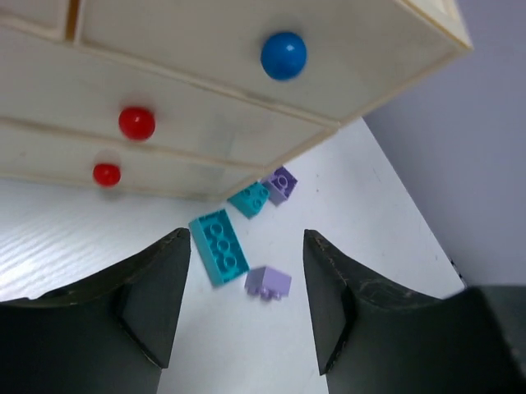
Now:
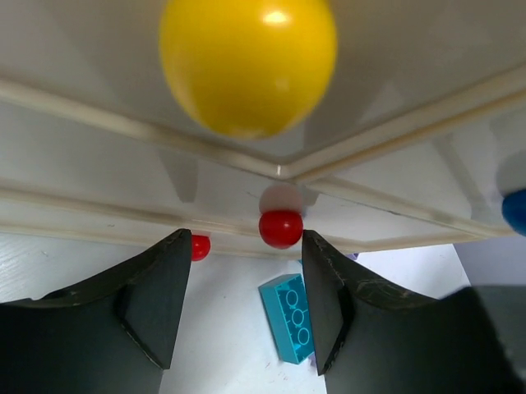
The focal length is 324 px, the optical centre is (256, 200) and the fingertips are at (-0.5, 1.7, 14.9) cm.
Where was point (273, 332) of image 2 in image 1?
[204, 263]
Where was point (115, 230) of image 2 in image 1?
[27, 161]
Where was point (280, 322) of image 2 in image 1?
[207, 252]
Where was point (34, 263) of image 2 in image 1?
out of view
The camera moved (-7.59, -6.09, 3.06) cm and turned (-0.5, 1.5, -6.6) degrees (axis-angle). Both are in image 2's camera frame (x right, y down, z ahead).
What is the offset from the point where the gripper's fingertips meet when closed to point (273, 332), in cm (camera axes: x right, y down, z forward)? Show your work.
Match in image 1: (204, 263)
Lens distortion: small
Without the rotation = (204, 263) rotated by (0.5, -1.5, 6.6) degrees = (189, 253)
Shift in x = 189 − 273 = -84 px
Pixels from centre = 189 − 256 = -67 px
Depth = (focal length × move right − pixels from centre × move ahead) ÷ shift = (324 × (-7.59) − (-67) × 3.06) ÷ (-84) = (-2459.16 − (-205.02)) ÷ (-84) = -2254.14 ÷ (-84) = 26.8 cm
Right of the camera = (x − centre x) × depth ÷ focal length = (273 − 256) × 26.8 ÷ 324 = 1.4 cm
Down from the camera = (y − centre y) × depth ÷ focal length = (332 − 200) × 26.8 ÷ 324 = 10.9 cm
From the fingertips = (right, down, depth) − fingertips = (1.4, 10.9, 26.8) − (-0.5, 1.7, 14.9) = (1.9, 9.2, 11.9) cm
Would the fingertips close on that exact spot? no
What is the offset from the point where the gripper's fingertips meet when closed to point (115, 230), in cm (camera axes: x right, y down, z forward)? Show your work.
Match in image 1: (27, 161)
Lens distortion: small
Without the rotation = (27, 161) rotated by (0.5, -1.5, 6.6) degrees = (20, 130)
Shift in y = 130 − 230 = -100 px
Pixels from centre = 130 − 200 = -70 px
Depth = (focal length × move down − pixels from centre × move ahead) ÷ shift = (324 × (-6.09) − (-70) × 3.06) ÷ (-100) = (-1973.16 − (-214.2)) ÷ (-100) = -1758.96 ÷ (-100) = 17.6 cm
Right of the camera = (x − centre x) × depth ÷ focal length = (115 − 256) × 17.6 ÷ 324 = -7.7 cm
Down from the camera = (y − centre y) × depth ÷ focal length = (230 − 200) × 17.6 ÷ 324 = 1.6 cm
From the fingertips = (right, down, depth) − fingertips = (-7.7, 1.6, 17.6) − (-0.5, 1.7, 14.9) = (-7.2, -0.1, 2.7) cm
Would the fingertips close on that exact spot? no
